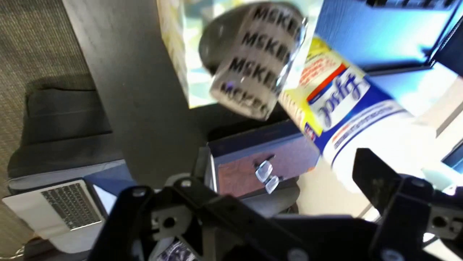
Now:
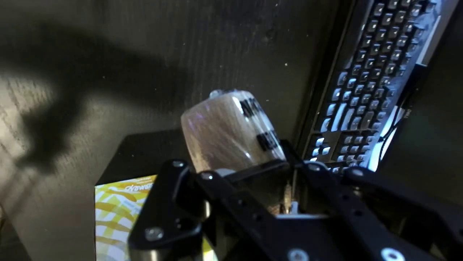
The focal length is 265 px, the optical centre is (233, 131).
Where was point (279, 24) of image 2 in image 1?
out of view
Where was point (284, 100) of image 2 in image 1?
out of view
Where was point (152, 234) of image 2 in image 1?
on the gripper
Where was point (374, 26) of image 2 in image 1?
out of view
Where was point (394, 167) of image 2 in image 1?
out of view
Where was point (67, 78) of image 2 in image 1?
out of view
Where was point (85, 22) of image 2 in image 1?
out of view
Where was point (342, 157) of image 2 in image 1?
out of view
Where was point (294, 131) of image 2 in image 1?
out of view
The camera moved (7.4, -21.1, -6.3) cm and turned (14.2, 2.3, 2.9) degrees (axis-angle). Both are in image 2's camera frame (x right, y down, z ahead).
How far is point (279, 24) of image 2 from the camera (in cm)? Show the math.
Same point in image 1: out of view, so can't triangulate
Estimated depth ≈ 30.1 cm
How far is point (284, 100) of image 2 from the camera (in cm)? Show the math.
Same point in image 1: out of view, so can't triangulate
Estimated depth ≈ 35.3 cm
